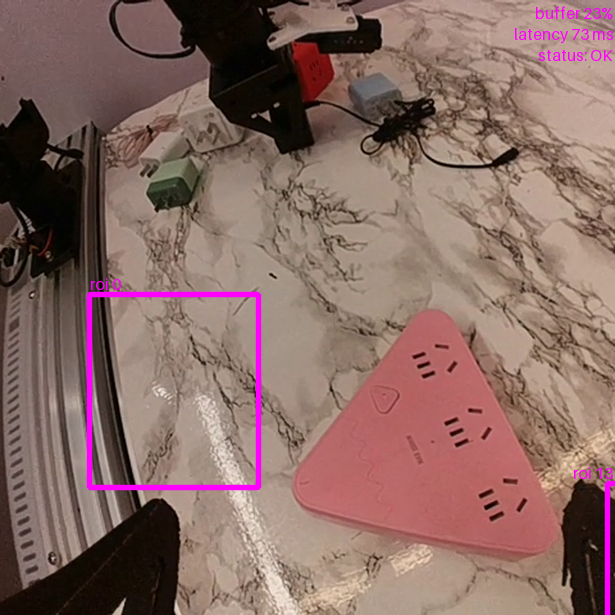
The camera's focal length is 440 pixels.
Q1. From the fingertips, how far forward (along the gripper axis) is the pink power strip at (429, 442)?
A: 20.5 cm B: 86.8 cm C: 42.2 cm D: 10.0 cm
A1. D: 10.0 cm

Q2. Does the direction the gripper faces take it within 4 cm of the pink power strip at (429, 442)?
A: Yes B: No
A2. B: No

